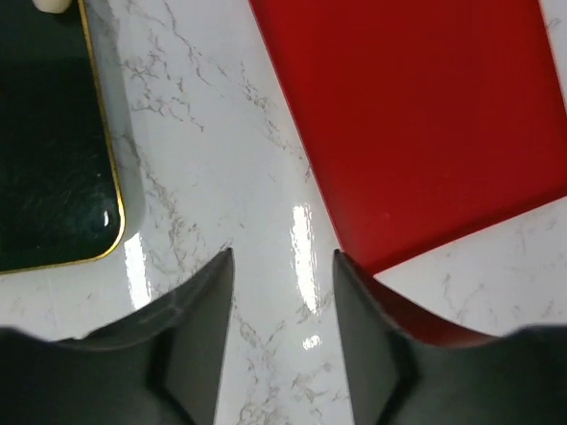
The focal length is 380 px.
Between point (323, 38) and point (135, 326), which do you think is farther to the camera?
point (323, 38)

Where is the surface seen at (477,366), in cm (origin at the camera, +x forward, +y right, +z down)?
(4.4, 2.3, 1.8)

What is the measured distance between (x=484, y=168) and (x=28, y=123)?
344 mm

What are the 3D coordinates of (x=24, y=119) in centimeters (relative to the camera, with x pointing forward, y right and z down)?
(26.3, -18.3, -6.6)

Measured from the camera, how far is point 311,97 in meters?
0.277

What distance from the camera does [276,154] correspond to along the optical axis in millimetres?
283

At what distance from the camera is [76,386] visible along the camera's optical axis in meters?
0.046

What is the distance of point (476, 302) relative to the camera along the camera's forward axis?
12.38 inches

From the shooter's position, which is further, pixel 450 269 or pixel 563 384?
pixel 450 269

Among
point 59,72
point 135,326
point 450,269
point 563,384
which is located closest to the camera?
point 563,384

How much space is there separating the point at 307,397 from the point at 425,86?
0.269 meters

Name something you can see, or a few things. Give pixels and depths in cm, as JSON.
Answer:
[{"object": "red lid", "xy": [413, 93], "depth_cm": 28.2}]

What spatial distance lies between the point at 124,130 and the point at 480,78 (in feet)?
0.888

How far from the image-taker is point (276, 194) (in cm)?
28.7

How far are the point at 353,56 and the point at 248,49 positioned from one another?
77 mm

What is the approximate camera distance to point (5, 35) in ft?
0.833

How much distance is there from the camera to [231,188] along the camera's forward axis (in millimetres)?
284

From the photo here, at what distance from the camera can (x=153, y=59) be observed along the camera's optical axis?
0.265 m
